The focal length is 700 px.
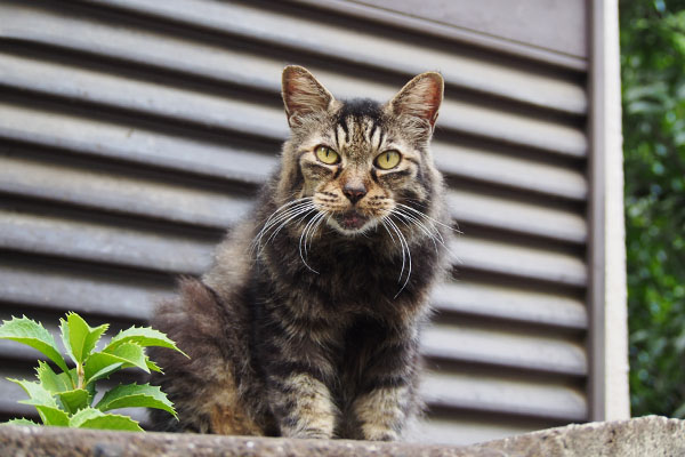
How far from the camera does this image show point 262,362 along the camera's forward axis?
7.16 ft

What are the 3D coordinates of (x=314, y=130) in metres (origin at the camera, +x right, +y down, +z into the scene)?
(-0.09, -0.32, 2.30)

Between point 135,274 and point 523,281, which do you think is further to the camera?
point 523,281

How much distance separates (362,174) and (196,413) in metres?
0.89

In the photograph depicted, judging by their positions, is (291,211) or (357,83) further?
(357,83)

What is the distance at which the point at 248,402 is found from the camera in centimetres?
224

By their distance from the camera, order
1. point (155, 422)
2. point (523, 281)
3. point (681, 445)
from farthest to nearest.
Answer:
point (523, 281)
point (155, 422)
point (681, 445)

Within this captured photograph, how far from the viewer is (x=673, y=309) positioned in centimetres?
504

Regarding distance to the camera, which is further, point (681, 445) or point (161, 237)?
point (161, 237)

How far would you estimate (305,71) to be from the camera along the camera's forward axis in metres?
2.27

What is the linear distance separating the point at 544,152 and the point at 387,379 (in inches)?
61.2

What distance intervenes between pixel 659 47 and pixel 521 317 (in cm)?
292

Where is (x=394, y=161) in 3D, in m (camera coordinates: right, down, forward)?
(0.16, -0.21, 2.20)

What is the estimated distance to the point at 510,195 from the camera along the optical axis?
320cm

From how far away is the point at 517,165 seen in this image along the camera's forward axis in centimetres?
323

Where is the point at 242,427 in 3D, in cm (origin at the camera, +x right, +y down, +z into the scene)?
(-32, 63, 222)

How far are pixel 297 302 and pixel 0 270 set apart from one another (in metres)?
1.08

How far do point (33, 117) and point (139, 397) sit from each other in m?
1.50

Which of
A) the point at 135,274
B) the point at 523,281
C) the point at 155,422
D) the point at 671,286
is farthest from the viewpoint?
the point at 671,286

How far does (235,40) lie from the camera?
112 inches

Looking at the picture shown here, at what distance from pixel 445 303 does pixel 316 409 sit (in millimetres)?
1045

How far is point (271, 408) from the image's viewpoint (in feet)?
6.97

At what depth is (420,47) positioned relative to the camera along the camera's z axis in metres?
3.13
